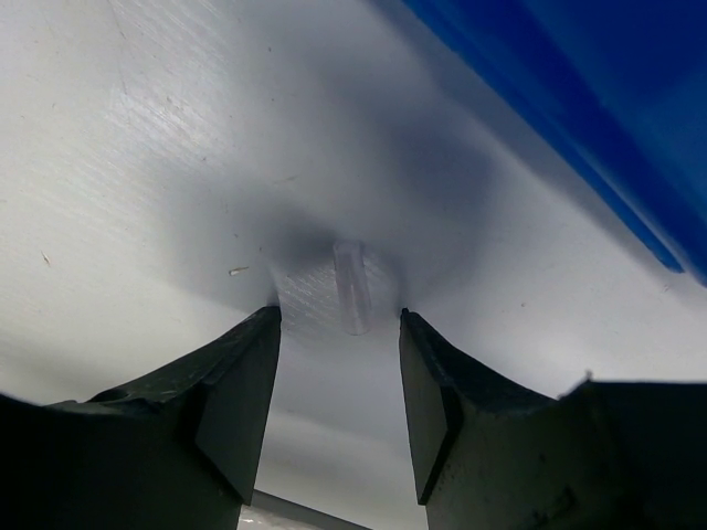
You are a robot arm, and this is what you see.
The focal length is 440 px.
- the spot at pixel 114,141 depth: 0.11 m.
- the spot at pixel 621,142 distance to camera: 0.12 m.
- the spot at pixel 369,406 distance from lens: 0.18 m.
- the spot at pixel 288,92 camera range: 0.11 m.
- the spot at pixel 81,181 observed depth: 0.12 m.
